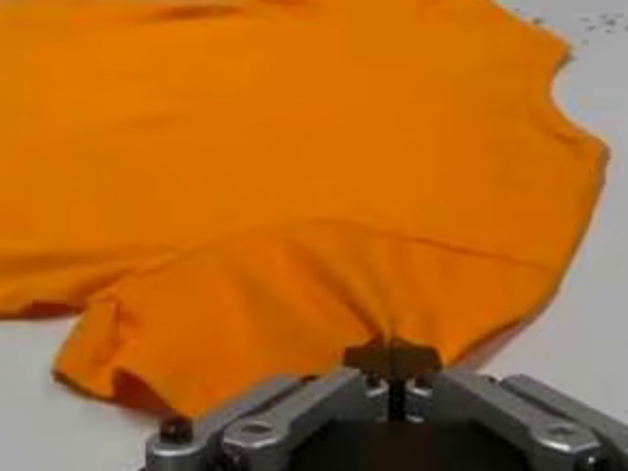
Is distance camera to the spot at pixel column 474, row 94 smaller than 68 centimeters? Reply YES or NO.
YES
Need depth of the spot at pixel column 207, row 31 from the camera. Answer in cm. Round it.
56
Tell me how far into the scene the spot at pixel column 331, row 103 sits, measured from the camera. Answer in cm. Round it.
44
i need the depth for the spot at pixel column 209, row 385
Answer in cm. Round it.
25
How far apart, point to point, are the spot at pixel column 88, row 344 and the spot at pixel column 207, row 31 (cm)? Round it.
35
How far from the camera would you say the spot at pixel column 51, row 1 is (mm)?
648
